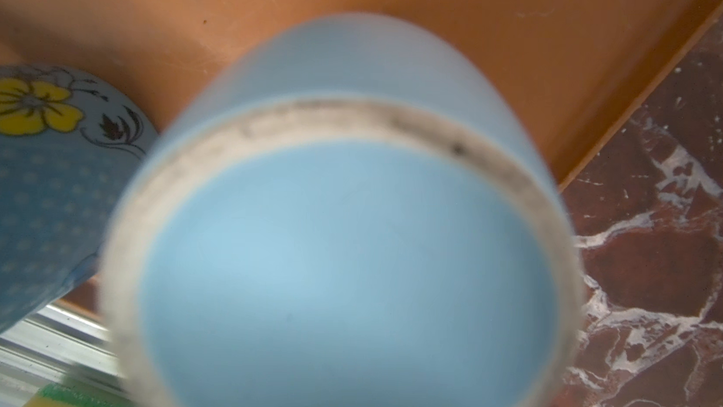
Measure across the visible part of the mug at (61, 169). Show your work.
Physical size ≈ 7.9 cm
Edges: (61, 67), (61, 296)
Size in pixels = 296 − 67 = 229 px
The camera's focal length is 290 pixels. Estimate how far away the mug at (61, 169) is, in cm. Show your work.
Depth = focal length × physical size / size in pixels = 290 × 7.9 / 229 = 10.0 cm
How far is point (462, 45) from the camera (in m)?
0.12
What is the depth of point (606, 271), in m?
0.17
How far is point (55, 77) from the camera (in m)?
0.11
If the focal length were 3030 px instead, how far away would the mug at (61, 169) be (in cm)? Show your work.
Depth = focal length × physical size / size in pixels = 3030 × 7.9 / 229 = 104.5 cm
